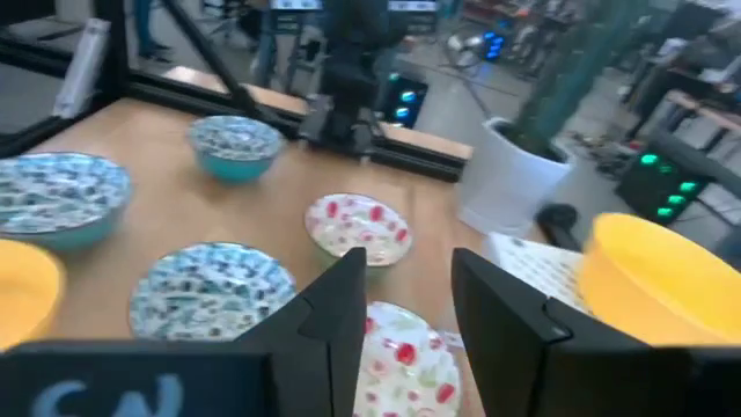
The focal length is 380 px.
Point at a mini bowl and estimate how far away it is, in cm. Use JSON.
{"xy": [235, 143], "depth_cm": 56.5}
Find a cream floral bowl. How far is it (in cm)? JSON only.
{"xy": [410, 377], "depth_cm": 34.3}
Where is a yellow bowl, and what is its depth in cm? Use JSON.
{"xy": [646, 260], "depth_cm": 31.0}
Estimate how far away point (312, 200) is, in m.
0.561
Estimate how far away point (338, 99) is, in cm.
62.3
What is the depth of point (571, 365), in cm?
5.3
